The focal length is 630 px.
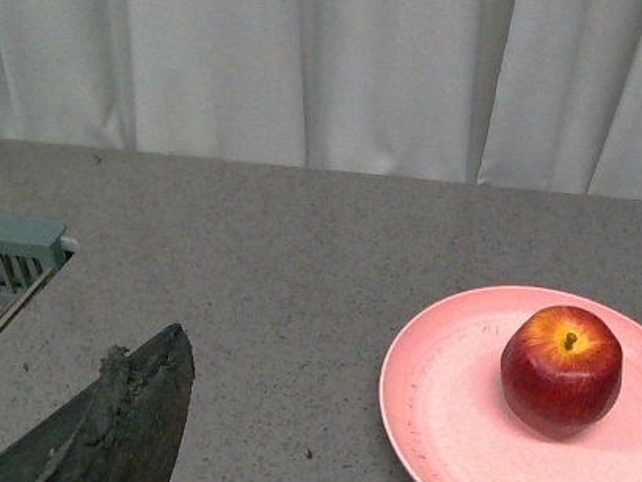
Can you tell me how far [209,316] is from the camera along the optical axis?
0.532 m

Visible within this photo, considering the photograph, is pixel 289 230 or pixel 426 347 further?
pixel 289 230

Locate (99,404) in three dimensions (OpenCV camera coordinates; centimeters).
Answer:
(-2.7, 2.0, 8.1)

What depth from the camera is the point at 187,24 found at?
679 mm

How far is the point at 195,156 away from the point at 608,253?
48.2 centimetres

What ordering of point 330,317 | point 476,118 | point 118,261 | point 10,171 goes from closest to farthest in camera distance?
1. point 330,317
2. point 118,261
3. point 476,118
4. point 10,171

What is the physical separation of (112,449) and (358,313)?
0.457 meters

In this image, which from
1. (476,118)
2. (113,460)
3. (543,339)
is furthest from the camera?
(476,118)

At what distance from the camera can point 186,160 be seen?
0.762 m

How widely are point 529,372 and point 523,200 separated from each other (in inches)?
13.45

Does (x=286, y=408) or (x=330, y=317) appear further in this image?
(x=330, y=317)

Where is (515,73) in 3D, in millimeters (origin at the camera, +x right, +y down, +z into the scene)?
(198, -171, 617)

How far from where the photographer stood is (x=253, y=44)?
67.4cm

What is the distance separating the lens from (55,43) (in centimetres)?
72.3

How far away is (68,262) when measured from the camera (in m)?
0.601

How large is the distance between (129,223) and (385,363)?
33.5 centimetres

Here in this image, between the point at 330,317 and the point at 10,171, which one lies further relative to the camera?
the point at 10,171

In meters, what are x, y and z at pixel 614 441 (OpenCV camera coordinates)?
(0.199, 0.136, 0.406)

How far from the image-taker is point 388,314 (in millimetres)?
527

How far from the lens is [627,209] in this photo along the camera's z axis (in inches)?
26.14

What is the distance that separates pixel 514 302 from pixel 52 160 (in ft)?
1.827

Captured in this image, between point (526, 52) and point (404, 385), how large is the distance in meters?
0.363

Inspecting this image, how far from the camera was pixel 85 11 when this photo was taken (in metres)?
0.705
